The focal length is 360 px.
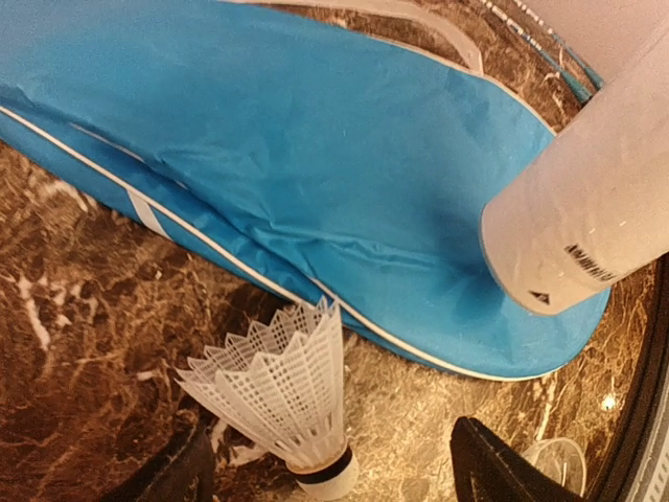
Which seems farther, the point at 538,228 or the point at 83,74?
the point at 83,74

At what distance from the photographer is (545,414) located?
175 mm

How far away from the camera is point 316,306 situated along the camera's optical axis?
159 mm

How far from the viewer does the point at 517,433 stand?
0.17 metres

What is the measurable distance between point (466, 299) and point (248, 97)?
0.514 feet

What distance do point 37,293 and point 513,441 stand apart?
262mm

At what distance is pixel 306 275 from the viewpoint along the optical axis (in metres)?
0.16

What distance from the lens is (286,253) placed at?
15.7 centimetres

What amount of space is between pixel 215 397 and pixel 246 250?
0.236ft

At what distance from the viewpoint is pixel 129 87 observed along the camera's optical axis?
15.4 centimetres

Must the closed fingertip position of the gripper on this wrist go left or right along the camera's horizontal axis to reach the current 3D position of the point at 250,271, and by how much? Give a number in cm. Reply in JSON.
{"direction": "left", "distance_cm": 3.6}

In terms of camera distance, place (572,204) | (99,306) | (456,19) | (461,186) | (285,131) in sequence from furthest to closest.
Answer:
(456,19) > (461,186) > (285,131) > (99,306) > (572,204)

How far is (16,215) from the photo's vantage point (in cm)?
14.2

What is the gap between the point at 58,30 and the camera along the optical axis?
0.15 m

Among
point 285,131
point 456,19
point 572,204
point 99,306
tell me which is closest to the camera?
point 572,204

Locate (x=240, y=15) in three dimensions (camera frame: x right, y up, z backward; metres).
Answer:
(-0.057, 0.158, -0.199)

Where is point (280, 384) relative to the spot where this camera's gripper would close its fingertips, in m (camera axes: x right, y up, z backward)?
(-0.016, 0.014, -0.011)

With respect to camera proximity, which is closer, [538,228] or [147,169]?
[538,228]

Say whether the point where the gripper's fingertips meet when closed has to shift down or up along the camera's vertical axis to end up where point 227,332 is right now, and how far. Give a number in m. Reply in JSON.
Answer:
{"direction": "up", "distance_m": 0.019}

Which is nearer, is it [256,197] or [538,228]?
[538,228]

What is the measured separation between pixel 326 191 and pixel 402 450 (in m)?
0.13

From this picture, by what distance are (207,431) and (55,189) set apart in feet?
0.48

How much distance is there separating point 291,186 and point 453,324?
10.1cm

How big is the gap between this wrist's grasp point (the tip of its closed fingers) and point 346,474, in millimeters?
41

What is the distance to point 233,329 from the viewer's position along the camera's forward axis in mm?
154

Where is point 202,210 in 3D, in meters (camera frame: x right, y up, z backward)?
(-0.056, 0.019, -0.157)

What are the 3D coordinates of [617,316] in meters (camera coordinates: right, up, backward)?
(0.235, -0.052, -0.220)
